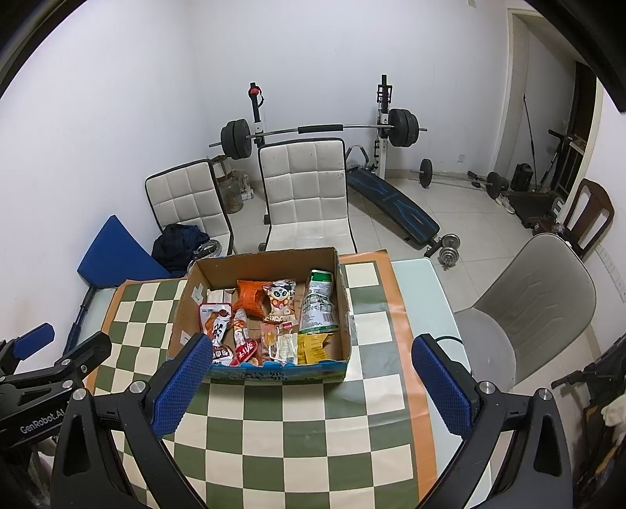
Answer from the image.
the point at column 502, row 143 depth estimate (centimeters) = 178
camera-to-point at column 230, row 199 distance (centimeters) = 201
lens-to-point at column 418, row 320 distance (centimeters) = 50
